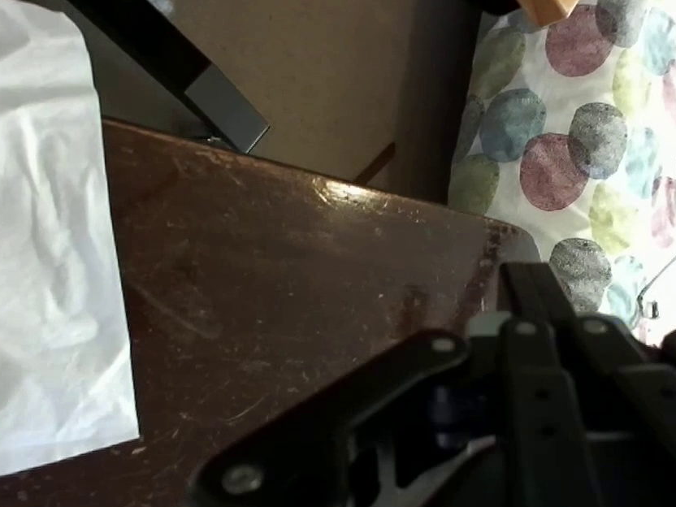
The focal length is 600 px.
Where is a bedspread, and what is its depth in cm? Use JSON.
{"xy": [672, 119], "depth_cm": 122.6}
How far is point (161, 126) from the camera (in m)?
1.004
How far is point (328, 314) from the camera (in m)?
0.324
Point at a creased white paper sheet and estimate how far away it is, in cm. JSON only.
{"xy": [15, 374], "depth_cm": 23.6}
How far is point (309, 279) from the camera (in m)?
0.319
